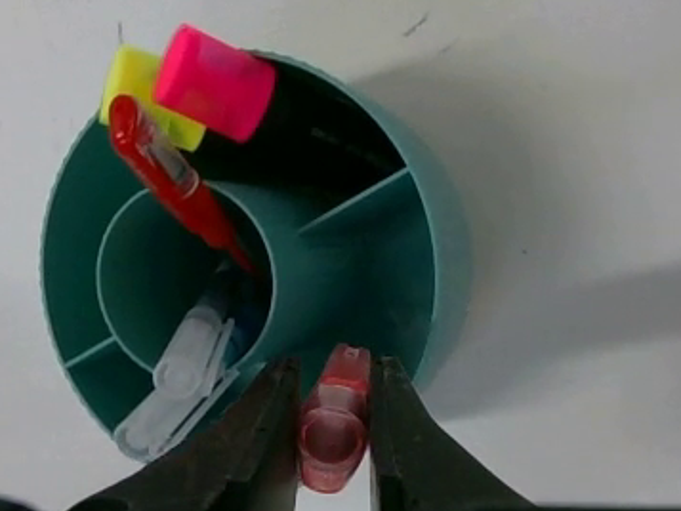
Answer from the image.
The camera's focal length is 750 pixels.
Prompt: At which pixel can you see any cup, and how far away, in cm?
Response: (437, 252), 22.1 centimetres

Prompt: What's the range from the camera to the point at (489, 199), in cm?
Response: 31.3

Prompt: Point to the yellow-capped highlighter.
Response: (132, 79)

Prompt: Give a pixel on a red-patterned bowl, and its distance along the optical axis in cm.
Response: no red-patterned bowl visible

Prompt: Answer this for the image: the point at (603, 494) closer to the camera than the pink-capped highlighter?
Response: no

